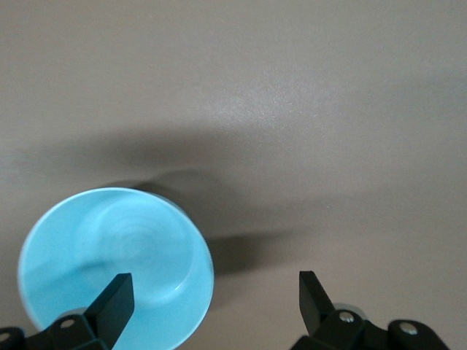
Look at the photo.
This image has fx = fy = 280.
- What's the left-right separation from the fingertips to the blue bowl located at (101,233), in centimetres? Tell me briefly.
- For the blue bowl located at (101,233): 9.4cm to the left.
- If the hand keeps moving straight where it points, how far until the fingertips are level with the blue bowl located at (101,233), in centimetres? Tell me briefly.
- About 5.8cm.
